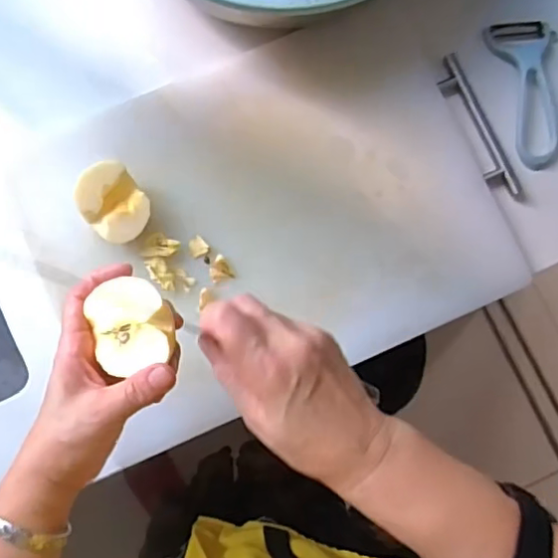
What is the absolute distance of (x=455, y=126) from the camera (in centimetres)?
53.7

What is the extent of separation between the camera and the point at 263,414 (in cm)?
34.1

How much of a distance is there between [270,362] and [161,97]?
0.313m

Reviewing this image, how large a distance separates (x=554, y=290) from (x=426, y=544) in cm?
114.1

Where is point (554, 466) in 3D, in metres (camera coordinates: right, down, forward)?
(0.631, 0.431, 1.375)

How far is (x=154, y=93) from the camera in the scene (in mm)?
530

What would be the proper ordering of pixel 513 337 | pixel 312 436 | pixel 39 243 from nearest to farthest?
1. pixel 312 436
2. pixel 39 243
3. pixel 513 337

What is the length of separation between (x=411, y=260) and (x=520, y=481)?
42.88 inches

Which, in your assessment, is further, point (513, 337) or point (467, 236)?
point (513, 337)

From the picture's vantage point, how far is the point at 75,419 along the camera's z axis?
35.5 centimetres

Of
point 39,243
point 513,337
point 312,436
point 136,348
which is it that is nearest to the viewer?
point 312,436

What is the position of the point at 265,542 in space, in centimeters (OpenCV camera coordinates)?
(-1.3, 23.1, 50.9)

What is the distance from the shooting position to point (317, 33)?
0.555 metres

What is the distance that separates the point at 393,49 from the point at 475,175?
0.144 meters

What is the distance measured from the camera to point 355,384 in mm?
356

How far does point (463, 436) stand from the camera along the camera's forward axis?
4.523 ft

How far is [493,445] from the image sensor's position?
1.380 metres

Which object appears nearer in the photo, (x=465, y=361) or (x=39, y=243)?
(x=39, y=243)

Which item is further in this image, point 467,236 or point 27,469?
point 467,236

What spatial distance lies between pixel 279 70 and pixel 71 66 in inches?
7.57

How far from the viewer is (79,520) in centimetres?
118.3

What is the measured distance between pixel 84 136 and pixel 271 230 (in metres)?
0.190

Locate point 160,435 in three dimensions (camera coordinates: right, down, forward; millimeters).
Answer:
(-103, 135, 496)
